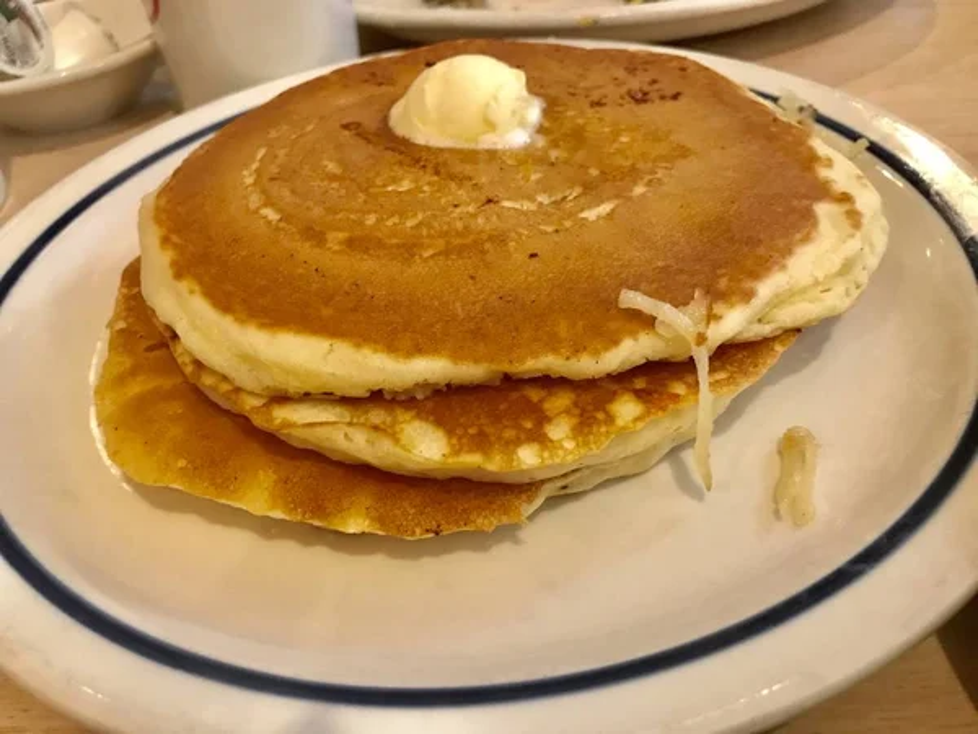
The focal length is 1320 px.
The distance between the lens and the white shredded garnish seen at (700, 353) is 0.237 meters.
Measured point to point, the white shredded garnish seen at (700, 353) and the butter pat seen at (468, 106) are 0.086 meters apart.
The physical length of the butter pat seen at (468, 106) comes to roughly 0.033 meters.
